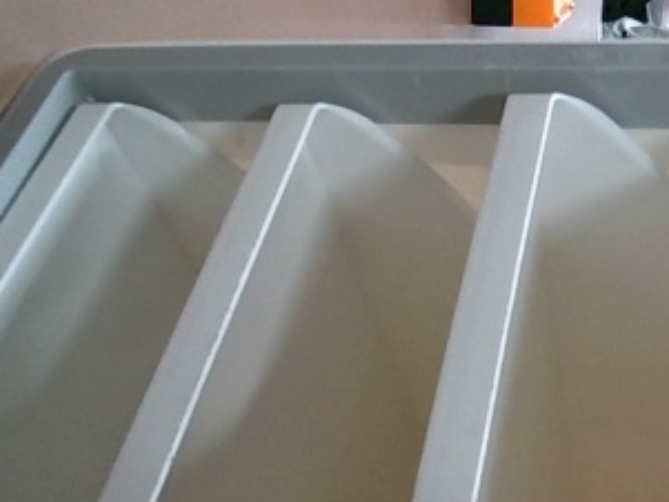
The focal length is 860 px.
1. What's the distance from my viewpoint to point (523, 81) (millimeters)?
222 millimeters
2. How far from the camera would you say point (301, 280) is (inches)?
9.0 inches
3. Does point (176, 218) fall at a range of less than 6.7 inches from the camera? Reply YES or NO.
NO
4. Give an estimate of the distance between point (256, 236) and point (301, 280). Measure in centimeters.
2.3 centimeters
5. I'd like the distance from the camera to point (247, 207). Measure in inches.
8.6 inches
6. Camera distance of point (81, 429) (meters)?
0.245 meters
